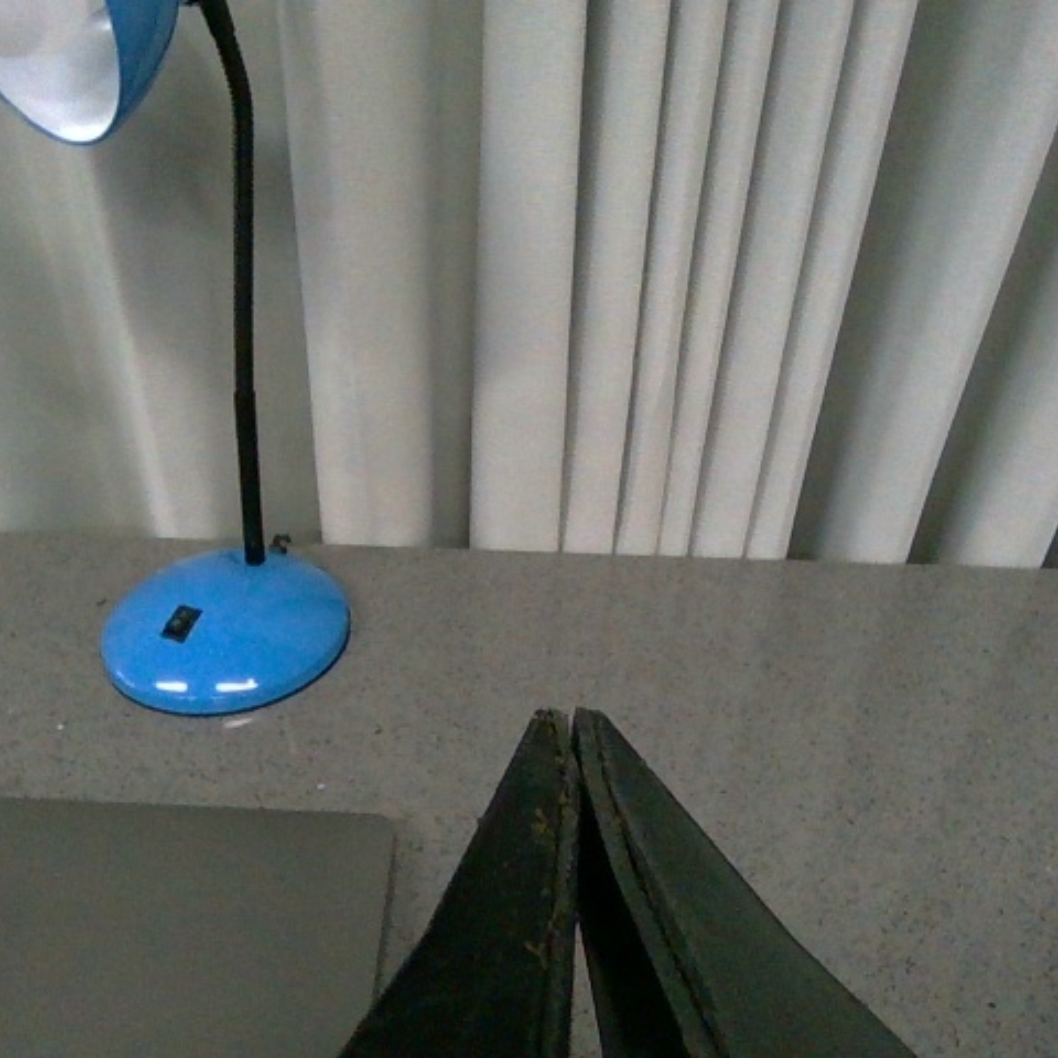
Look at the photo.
<question>is the glossy blue disc @ x=219, y=633 over 0.07 m wide
(Y/N)</question>
<answer>Y</answer>
<question>Report the depth value at the glossy blue disc @ x=219, y=633. Use meters.</question>
<answer>The camera's distance to the glossy blue disc @ x=219, y=633 comes out to 0.47 m.</answer>
